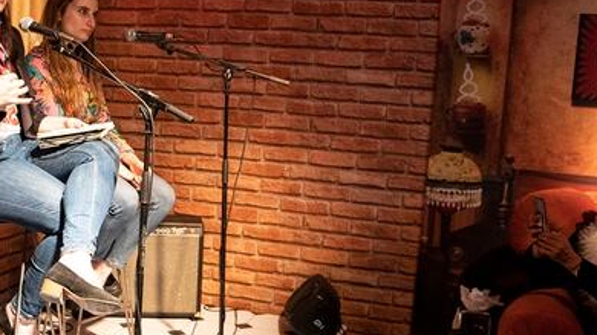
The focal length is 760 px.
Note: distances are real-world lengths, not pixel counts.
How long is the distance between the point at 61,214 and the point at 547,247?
2396 millimetres

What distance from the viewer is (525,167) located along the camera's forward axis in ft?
13.8

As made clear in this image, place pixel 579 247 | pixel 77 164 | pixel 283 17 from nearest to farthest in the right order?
pixel 77 164
pixel 579 247
pixel 283 17

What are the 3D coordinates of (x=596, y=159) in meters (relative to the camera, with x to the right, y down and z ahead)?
(1.55, -0.04, 4.13)

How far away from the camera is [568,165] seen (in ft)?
13.6

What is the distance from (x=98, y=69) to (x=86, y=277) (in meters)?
0.69

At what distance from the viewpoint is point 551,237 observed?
3.91 metres

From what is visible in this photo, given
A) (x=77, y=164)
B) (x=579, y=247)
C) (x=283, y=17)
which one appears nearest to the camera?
(x=77, y=164)

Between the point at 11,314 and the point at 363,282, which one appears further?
the point at 363,282

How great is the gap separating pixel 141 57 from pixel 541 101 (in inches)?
93.6

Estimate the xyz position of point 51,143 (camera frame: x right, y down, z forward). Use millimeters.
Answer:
(-921, -91, 2796)

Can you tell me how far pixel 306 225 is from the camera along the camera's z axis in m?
4.63

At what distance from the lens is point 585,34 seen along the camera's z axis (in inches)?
163

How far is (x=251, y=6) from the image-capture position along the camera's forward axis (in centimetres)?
459

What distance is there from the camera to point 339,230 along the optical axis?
4.57m

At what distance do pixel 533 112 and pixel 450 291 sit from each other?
109 cm

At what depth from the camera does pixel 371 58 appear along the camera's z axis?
14.5 ft

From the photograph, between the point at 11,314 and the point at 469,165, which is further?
the point at 469,165

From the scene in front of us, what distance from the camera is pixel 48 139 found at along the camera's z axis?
110 inches

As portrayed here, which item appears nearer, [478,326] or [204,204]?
[478,326]

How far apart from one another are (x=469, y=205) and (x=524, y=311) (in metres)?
1.00

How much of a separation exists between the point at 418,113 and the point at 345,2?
0.76 meters

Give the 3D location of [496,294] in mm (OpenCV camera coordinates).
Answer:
(1005, 650, 3950)
